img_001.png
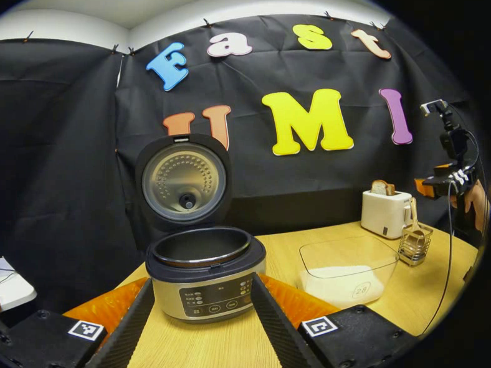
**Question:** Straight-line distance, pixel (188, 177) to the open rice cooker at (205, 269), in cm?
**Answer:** 24.7 cm

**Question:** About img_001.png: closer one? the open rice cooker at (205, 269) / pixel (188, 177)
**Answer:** the open rice cooker at (205, 269)

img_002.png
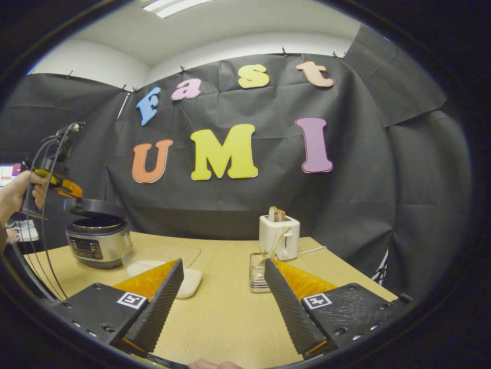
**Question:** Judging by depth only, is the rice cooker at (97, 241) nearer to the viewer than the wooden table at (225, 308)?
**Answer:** no

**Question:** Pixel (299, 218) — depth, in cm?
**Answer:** 78.3 cm

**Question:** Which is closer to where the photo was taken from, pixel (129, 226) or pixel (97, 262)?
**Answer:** pixel (97, 262)

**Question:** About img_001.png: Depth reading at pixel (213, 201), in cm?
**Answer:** 46.0 cm

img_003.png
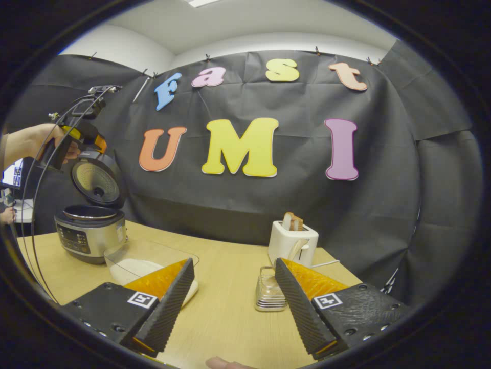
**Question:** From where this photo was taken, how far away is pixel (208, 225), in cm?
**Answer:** 77.0 cm

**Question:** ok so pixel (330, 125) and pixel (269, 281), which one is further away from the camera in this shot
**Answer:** pixel (330, 125)

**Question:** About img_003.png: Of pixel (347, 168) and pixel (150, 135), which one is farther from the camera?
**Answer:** pixel (150, 135)

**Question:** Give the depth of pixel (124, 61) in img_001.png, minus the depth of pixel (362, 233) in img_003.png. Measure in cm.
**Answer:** 22.4 cm

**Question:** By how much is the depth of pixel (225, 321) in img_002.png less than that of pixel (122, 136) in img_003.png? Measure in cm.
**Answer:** 75.4 cm

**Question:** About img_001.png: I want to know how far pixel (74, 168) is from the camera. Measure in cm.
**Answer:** 62.2 cm

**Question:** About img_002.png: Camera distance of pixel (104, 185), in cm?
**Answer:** 96.8 cm

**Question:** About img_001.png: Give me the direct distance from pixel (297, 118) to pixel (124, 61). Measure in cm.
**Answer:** 107.9 cm

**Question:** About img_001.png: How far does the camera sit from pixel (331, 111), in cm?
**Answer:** 67.3 cm

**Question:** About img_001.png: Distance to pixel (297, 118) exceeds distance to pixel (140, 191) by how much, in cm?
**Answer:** 32.1 cm

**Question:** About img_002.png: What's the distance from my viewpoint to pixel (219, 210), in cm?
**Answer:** 82.4 cm

